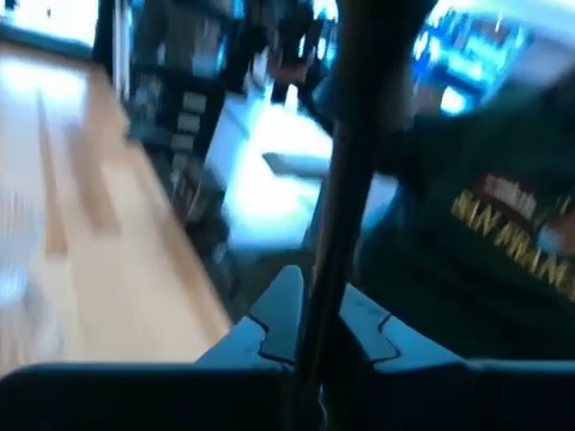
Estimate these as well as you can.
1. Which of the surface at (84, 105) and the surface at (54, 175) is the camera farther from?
surface at (84, 105)
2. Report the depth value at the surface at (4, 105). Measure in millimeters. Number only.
437
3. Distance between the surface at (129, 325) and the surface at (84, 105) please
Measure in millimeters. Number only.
388
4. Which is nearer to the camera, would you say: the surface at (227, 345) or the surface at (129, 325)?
surface at (227, 345)
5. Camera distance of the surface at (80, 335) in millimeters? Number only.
237
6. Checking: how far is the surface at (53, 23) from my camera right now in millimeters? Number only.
663
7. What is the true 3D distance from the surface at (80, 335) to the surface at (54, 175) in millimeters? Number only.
196
